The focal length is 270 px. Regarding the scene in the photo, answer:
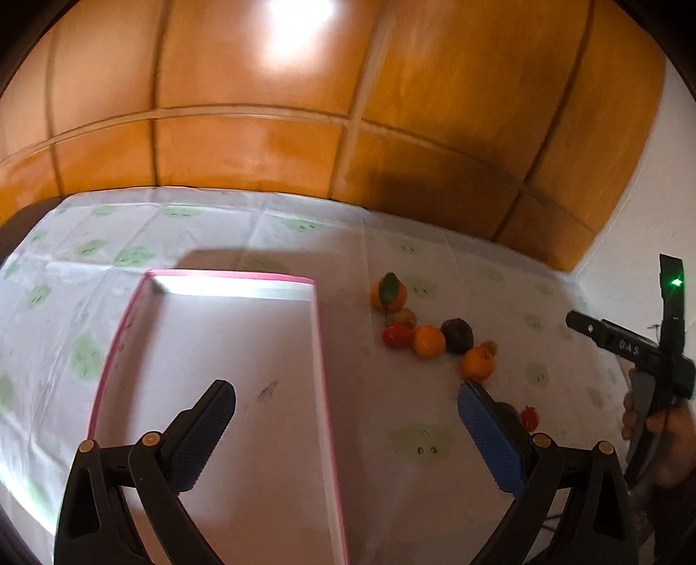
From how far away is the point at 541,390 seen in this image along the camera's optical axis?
0.287 metres

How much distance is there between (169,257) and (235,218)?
12.4cm

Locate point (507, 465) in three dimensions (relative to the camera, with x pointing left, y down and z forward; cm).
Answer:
(-4.8, 4.9, 5.8)

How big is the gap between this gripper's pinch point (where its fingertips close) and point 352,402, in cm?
10.9

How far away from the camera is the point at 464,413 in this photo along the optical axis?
94 millimetres

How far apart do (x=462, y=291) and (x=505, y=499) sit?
298 mm

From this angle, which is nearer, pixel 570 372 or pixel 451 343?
pixel 451 343

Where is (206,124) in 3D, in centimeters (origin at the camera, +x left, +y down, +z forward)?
(24.7, -31.5, 34.6)

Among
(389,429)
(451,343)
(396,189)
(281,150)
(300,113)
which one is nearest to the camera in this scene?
(389,429)

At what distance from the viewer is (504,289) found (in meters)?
0.428

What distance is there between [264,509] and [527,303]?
510mm

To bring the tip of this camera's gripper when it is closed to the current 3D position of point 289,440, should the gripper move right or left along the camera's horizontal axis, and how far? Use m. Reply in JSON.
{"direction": "left", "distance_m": 0.044}

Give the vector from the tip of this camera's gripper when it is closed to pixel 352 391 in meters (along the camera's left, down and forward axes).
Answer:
(-0.005, 0.045, 0.102)

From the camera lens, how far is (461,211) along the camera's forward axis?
49.7cm

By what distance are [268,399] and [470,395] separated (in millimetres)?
165

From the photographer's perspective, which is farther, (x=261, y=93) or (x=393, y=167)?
(x=393, y=167)

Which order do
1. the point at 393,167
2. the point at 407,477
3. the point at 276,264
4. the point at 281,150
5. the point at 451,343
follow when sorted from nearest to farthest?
1. the point at 407,477
2. the point at 451,343
3. the point at 276,264
4. the point at 281,150
5. the point at 393,167

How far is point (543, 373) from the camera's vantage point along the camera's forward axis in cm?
31.1

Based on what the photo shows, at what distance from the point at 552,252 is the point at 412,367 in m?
0.613

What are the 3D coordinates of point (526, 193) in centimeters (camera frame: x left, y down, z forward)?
(-39.4, -24.0, 45.1)

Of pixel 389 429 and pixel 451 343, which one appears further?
pixel 451 343

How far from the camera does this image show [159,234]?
30.4cm

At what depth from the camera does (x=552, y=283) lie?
1.729 feet

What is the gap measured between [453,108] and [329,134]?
223 millimetres

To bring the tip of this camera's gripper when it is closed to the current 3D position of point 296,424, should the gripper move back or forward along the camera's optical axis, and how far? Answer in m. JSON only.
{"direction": "forward", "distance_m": 0.065}

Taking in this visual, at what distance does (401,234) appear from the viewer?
0.446m

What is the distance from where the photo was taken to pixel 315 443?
0.188 meters
